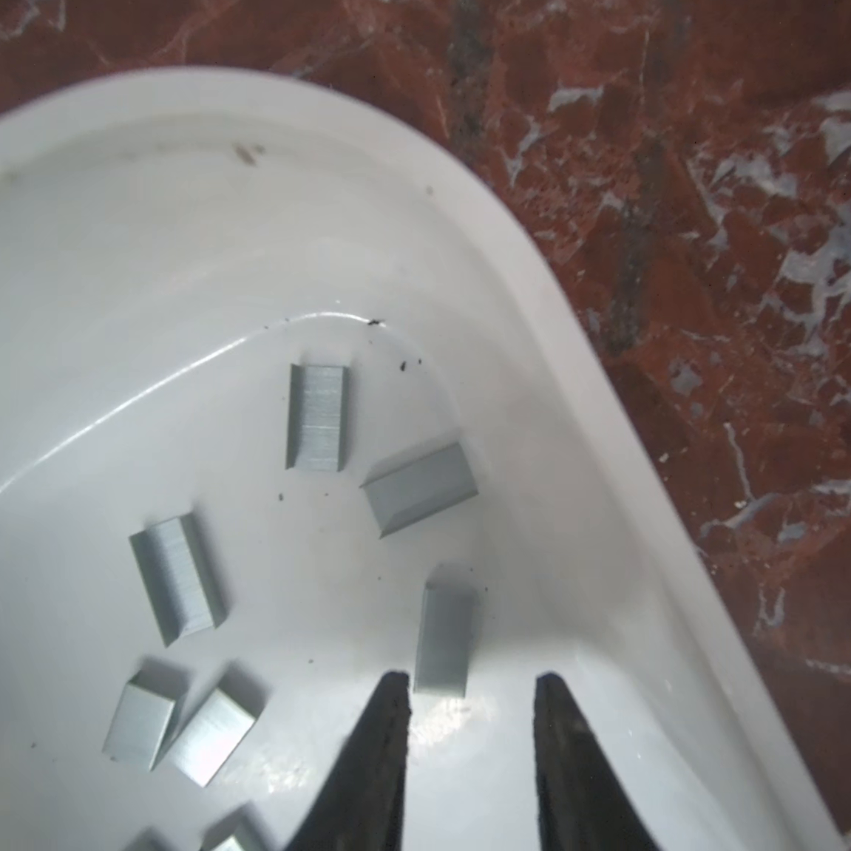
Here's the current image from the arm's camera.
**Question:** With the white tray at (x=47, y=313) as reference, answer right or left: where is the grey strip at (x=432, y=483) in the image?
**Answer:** Right

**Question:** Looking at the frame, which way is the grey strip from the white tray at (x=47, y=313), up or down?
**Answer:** Down

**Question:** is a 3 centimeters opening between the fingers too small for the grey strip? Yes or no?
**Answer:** No

